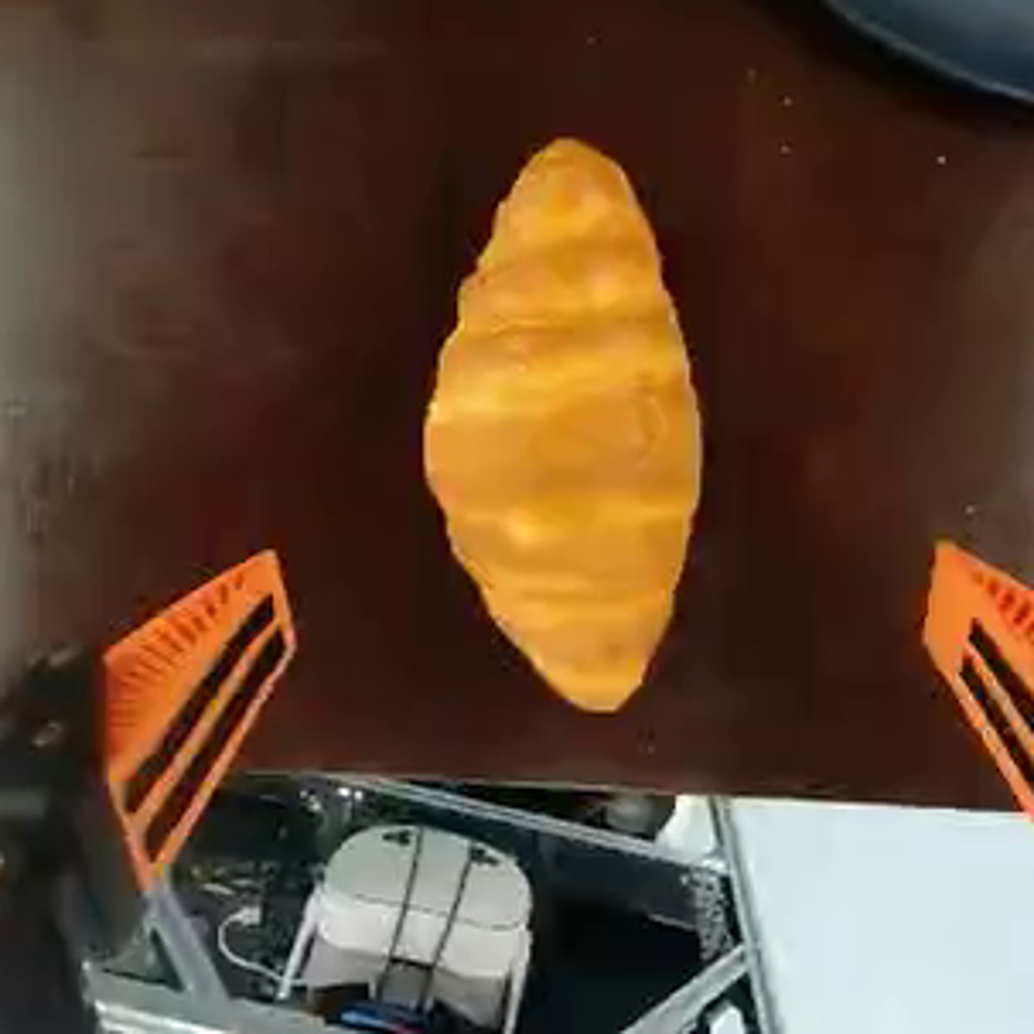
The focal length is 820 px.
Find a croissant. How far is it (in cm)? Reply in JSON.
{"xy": [561, 438], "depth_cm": 18.2}
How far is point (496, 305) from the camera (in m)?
0.189
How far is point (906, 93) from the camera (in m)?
0.214
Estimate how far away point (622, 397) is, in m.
0.183
